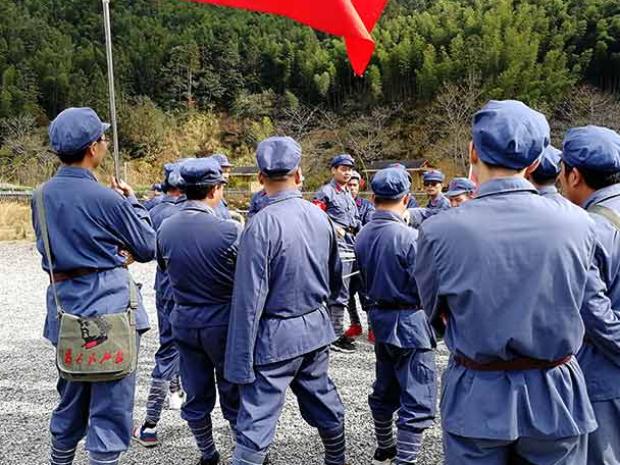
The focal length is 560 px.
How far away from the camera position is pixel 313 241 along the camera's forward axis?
3180mm

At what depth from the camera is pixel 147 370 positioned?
5.75m

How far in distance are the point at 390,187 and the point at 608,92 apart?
4731 cm

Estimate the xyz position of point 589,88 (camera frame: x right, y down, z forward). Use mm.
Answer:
(21088, -10890, 43016)

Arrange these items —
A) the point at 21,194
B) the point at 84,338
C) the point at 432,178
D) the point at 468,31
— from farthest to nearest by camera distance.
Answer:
1. the point at 468,31
2. the point at 21,194
3. the point at 432,178
4. the point at 84,338

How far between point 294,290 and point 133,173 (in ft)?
146

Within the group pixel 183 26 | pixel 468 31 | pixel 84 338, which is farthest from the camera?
pixel 183 26

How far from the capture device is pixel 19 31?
201ft

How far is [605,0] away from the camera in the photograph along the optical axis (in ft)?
165

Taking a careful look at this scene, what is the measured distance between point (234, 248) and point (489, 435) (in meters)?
1.87

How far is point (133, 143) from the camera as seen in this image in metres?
49.4

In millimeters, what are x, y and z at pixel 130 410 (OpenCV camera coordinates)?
(-972, 960, 2952)

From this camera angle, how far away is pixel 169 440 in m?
4.14

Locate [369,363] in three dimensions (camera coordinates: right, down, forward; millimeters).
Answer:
(631, 1397, 5948)

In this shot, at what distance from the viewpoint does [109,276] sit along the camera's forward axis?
2.90 metres

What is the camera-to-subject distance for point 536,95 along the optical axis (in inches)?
1600

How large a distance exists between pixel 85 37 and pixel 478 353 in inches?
2915

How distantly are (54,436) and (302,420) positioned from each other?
2005 millimetres

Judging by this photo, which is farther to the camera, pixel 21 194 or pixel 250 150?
pixel 250 150

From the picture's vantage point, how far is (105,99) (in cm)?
5327

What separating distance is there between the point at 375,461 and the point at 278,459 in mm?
662

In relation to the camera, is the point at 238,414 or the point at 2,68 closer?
the point at 238,414

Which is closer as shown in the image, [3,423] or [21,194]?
[3,423]
